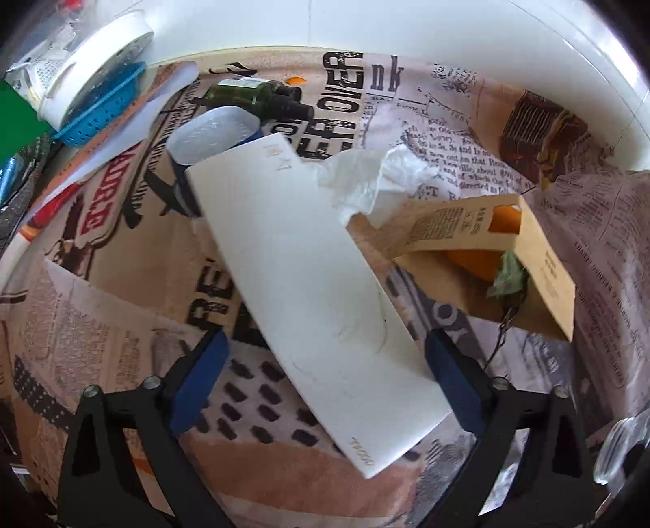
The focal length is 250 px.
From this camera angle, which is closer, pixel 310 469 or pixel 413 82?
pixel 310 469

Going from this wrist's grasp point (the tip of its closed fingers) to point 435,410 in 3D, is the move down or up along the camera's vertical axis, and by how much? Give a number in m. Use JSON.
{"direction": "down", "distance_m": 0.025}

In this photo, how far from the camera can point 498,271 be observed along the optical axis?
0.08m

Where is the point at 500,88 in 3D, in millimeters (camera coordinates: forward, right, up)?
(160, 178, 177)

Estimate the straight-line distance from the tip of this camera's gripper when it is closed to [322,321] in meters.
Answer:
0.05

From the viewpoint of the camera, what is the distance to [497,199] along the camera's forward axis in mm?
93

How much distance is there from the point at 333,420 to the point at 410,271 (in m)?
0.08

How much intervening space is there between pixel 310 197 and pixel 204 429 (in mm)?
109

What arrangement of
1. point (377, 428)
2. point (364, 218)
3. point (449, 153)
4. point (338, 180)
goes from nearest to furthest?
point (377, 428)
point (338, 180)
point (364, 218)
point (449, 153)

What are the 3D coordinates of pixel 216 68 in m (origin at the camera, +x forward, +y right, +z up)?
(0.195, -0.121, 0.214)

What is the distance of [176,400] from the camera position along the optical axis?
0.06m

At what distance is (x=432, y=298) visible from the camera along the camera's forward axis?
115 mm

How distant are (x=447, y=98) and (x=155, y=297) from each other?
0.949 ft

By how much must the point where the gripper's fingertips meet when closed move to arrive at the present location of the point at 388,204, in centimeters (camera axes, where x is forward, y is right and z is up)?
(0.7, 3.6, 6.8)

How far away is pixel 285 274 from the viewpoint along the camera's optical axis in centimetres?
7.9

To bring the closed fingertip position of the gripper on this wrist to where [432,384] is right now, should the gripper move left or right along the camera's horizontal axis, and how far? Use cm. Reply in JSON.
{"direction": "right", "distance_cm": 4.3}

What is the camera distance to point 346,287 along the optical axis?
0.08m

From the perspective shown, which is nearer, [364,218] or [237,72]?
[364,218]

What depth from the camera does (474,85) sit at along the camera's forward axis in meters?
0.17

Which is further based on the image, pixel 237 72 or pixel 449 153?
pixel 237 72

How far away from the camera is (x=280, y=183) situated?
8.6 centimetres

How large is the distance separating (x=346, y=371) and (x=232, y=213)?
0.07 metres

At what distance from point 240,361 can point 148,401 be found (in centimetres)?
4.9

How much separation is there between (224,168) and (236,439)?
4.41 inches

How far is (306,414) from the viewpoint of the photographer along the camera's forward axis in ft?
0.30

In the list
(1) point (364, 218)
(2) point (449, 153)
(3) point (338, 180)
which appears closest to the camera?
(3) point (338, 180)

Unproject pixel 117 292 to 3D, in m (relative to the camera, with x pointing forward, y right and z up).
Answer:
(0.107, -0.121, -0.018)
